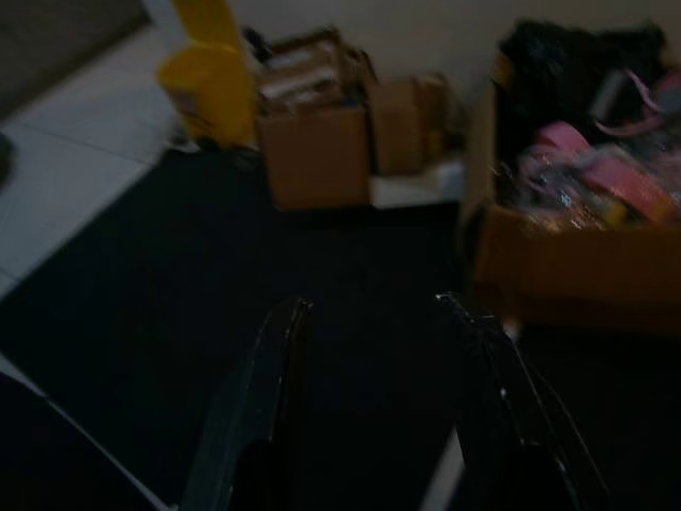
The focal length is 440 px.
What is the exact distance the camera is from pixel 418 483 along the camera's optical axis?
68.7 cm

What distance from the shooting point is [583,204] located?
612 millimetres

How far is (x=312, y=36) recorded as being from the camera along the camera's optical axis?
1.023 meters

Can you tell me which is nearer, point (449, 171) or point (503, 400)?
point (503, 400)

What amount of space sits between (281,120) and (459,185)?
1.413 ft

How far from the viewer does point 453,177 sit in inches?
39.16

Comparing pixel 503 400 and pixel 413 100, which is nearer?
pixel 503 400

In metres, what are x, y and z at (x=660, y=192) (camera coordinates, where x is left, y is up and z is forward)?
(-0.436, 0.086, 0.590)

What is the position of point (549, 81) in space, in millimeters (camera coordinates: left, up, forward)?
(-366, 303, 757)

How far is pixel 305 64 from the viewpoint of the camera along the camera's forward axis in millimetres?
960

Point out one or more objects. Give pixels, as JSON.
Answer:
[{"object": "yellow bin", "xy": [211, 74]}]

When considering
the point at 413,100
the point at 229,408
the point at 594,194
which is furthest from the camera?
the point at 413,100

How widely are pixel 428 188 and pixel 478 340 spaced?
96.9 cm

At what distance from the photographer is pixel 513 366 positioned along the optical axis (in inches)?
2.97

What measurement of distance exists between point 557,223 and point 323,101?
56.4 centimetres

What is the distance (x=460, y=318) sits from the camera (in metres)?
0.093

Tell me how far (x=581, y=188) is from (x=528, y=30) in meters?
0.353

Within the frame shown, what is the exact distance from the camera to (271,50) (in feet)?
3.386
